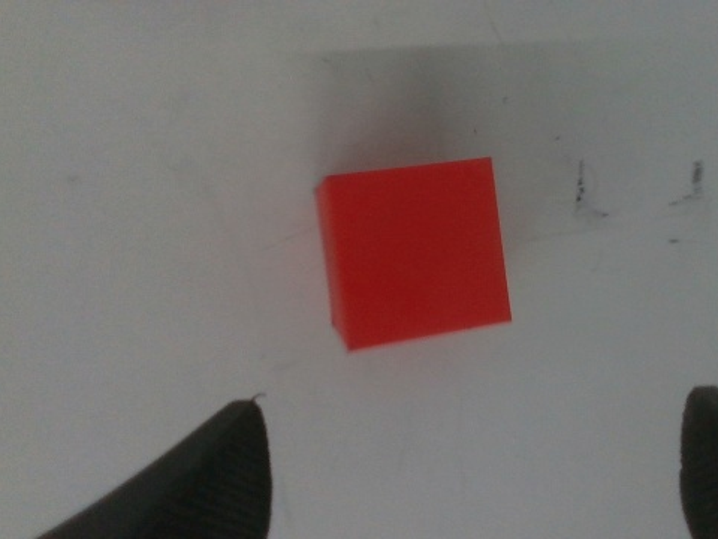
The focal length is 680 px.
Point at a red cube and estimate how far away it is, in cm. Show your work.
Pixel: (409, 217)
Opposite edges: (402, 167), (423, 334)
Size in pixels = sqrt((423 - 402)^2 + (334 - 167)^2) = 168 px
Physical size: about 4.8 cm
Distance from the camera = focal length * physical size / size in pixels = 680 * 4.8 / 168 = 19.4 cm
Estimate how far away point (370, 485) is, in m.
0.243
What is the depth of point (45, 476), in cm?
21.7
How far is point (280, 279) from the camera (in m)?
0.231
